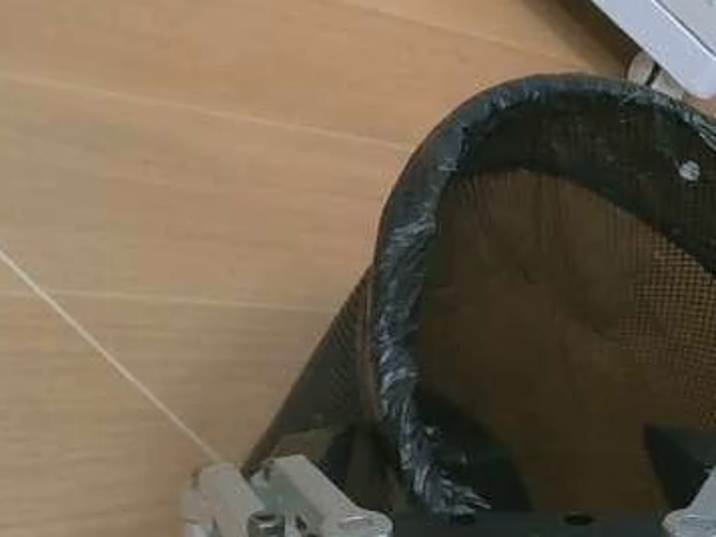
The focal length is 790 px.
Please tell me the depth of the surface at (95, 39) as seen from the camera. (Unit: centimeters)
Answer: about 53.6 cm
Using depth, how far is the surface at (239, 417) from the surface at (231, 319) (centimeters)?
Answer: about 6.0 cm
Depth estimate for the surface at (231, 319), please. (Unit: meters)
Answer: about 0.482 m
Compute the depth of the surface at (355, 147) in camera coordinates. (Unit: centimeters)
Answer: about 58.2 cm
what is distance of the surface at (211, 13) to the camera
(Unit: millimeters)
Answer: about 585 mm
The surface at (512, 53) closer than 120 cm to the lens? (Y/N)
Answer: Y
